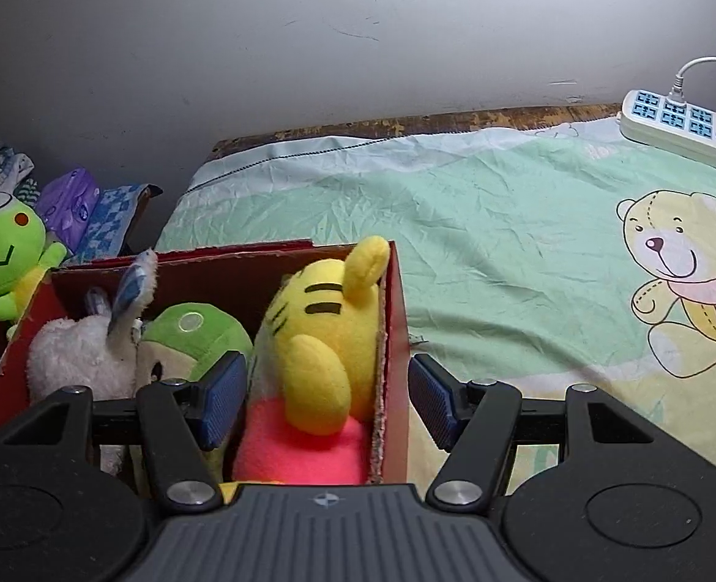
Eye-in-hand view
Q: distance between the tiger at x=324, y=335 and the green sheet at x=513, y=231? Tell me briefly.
Roughly 295 mm.

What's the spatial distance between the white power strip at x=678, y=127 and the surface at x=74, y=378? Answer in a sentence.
It's about 669 mm.

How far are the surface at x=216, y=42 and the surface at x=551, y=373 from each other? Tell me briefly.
Approximately 598 mm.

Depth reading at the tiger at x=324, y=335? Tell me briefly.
221 mm.

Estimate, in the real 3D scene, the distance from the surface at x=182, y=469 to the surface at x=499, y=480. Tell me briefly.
Roughly 50 mm.

